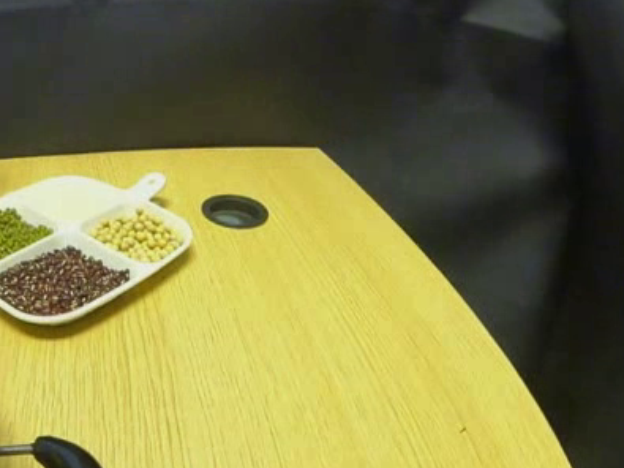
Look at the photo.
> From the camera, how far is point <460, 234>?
~66.0 cm
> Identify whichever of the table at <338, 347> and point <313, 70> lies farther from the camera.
point <313, 70>
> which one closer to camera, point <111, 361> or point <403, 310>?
point <111, 361>
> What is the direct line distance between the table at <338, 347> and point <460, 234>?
~41.3 cm
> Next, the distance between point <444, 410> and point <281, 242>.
~18.7 cm
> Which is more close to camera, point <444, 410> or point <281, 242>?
point <444, 410>
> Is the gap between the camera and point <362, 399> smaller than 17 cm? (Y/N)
N
